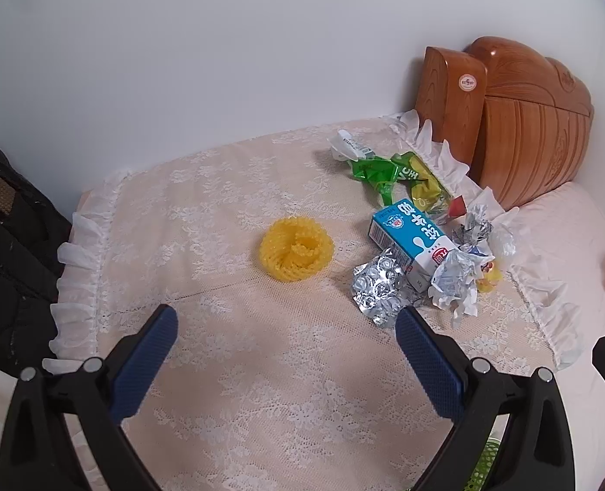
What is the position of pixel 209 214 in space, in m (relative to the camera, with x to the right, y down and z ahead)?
(-0.135, -0.046, 0.372)

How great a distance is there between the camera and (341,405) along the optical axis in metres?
0.228

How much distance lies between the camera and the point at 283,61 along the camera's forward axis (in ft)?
1.233

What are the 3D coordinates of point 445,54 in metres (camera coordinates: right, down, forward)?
(0.280, -0.354, 0.354)

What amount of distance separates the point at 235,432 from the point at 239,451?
0.072ft

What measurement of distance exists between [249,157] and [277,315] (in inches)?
11.31

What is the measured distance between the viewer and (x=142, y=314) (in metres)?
0.282

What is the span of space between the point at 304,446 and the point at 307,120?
522 millimetres

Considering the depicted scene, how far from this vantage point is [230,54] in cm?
33.6

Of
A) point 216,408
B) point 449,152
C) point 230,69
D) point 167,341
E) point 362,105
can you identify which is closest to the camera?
point 167,341

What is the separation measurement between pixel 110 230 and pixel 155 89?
0.806 ft

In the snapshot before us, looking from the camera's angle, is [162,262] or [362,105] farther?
[362,105]

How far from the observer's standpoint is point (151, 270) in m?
0.317

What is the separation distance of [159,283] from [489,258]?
39.4 cm

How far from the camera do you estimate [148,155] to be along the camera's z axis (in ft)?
1.390

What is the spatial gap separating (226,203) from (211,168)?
95mm

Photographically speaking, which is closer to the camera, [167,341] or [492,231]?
[167,341]

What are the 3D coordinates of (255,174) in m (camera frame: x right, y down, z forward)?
(-0.075, -0.115, 0.419)

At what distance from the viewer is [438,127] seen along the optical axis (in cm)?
45.3

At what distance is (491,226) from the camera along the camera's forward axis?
29.4 cm

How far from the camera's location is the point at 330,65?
40.4 centimetres

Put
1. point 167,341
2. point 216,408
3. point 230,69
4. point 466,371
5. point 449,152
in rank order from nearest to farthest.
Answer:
point 466,371 < point 167,341 < point 216,408 < point 230,69 < point 449,152

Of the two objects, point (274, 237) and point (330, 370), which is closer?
point (330, 370)
